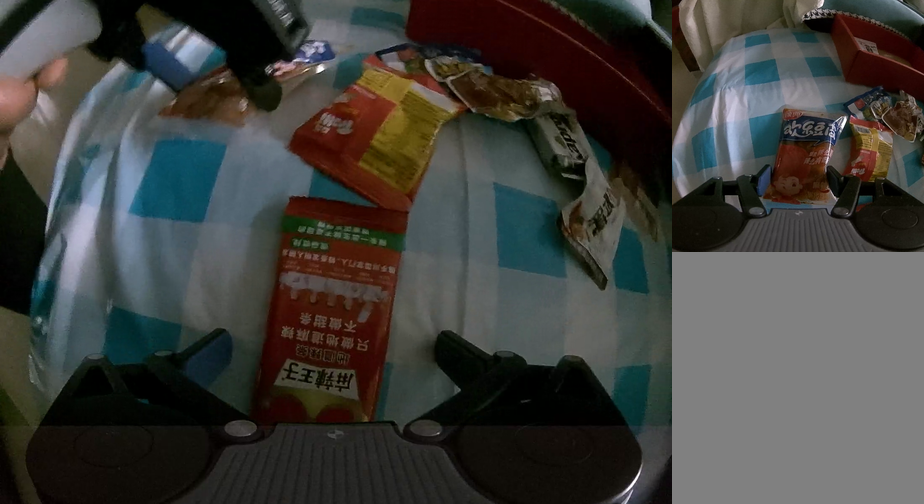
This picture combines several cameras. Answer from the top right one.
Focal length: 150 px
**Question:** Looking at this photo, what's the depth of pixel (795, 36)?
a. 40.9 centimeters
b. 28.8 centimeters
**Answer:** b

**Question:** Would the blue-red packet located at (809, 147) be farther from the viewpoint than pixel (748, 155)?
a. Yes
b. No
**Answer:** b

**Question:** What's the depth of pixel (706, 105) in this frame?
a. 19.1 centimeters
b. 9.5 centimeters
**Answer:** a

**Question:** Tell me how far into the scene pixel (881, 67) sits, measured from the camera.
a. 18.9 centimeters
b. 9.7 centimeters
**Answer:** a

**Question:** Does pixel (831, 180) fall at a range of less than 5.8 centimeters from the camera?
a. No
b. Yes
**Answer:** a

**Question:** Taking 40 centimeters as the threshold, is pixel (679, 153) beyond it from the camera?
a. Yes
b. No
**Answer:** b

